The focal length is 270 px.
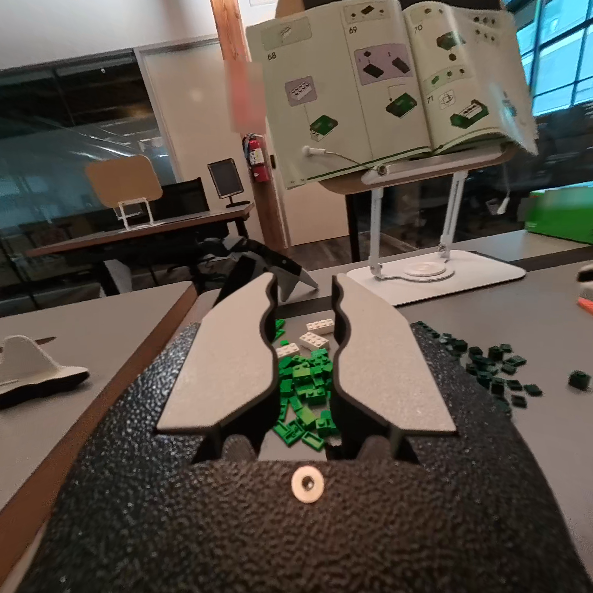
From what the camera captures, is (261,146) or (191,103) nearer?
(261,146)

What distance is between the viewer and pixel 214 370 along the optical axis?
7.7cm

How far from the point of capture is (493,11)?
0.361 m

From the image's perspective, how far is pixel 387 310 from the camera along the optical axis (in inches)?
3.94

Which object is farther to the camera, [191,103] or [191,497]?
[191,103]

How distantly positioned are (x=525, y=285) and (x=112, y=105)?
14.346 feet

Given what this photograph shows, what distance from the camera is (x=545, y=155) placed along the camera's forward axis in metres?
2.766

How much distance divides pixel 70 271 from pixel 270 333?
16.482 feet

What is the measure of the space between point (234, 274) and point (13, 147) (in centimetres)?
470.9

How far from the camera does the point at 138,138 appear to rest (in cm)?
337.2

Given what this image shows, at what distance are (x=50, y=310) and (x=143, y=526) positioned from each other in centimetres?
64.7

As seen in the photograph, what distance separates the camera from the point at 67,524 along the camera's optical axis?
49 millimetres

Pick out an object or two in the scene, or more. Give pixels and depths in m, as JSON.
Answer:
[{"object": "white book stand", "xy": [436, 273], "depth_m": 0.401}, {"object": "open instruction book", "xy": [384, 84], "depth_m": 0.305}]

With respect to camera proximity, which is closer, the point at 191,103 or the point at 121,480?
the point at 121,480

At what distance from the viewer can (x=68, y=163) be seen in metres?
3.423

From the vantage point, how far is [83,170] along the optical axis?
3499 millimetres

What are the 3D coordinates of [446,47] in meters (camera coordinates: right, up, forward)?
(0.177, 0.293, 0.311)

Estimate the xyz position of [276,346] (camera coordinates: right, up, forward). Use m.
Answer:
(-0.022, -0.058, 0.319)
